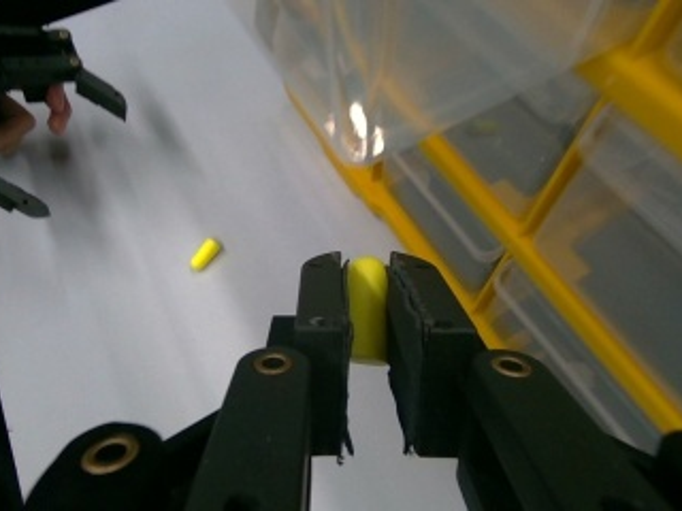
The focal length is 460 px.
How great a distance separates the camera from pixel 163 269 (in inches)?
13.60

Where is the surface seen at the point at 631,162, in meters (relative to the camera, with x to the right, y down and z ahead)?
(0.083, -0.027, 0.136)

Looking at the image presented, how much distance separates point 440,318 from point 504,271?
0.539ft

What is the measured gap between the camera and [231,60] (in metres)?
0.45

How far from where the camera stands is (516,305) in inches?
8.81

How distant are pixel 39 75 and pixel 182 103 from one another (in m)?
0.13

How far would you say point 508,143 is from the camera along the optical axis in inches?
7.71

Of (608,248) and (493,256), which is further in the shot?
(493,256)

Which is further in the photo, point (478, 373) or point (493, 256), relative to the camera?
point (493, 256)

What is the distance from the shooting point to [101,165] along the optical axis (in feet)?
1.30

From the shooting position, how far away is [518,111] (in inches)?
7.14

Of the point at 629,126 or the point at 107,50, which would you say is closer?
the point at 629,126

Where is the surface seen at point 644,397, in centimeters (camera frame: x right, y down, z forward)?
(11.8, 5.5, 18.4)

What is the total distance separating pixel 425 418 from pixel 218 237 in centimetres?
30.6

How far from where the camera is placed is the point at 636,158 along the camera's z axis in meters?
0.14

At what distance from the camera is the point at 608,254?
0.574ft

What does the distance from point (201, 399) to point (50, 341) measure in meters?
0.12

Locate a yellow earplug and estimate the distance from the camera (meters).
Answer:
[365, 307], 0.092 meters
